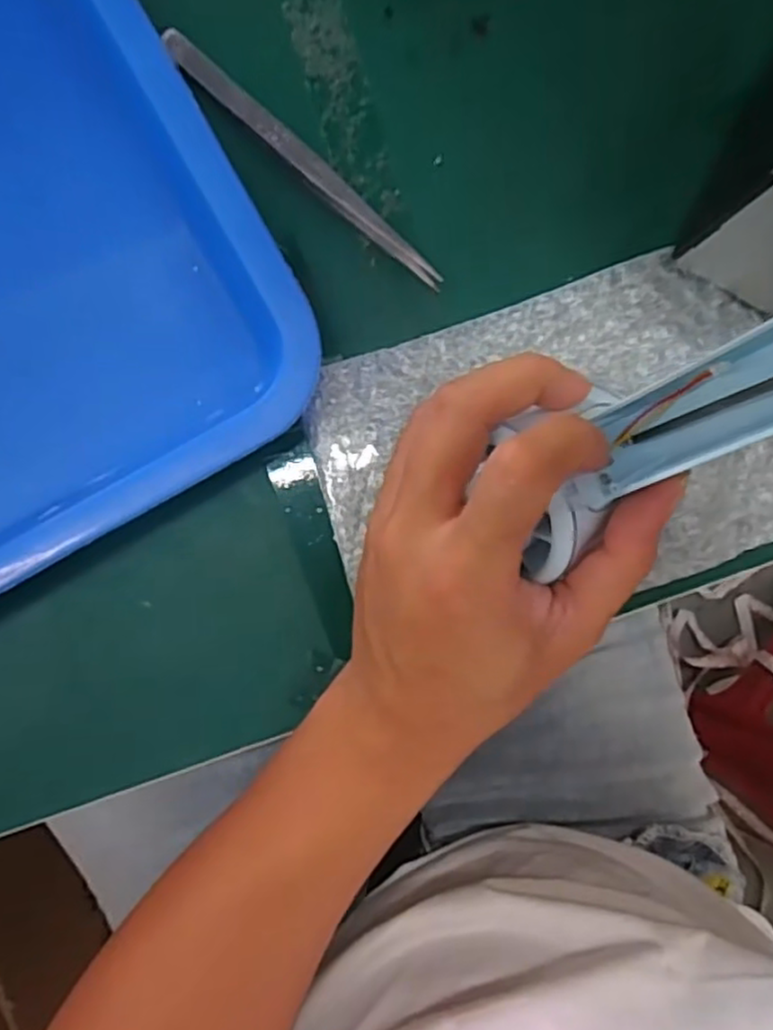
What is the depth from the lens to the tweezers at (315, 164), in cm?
27.9
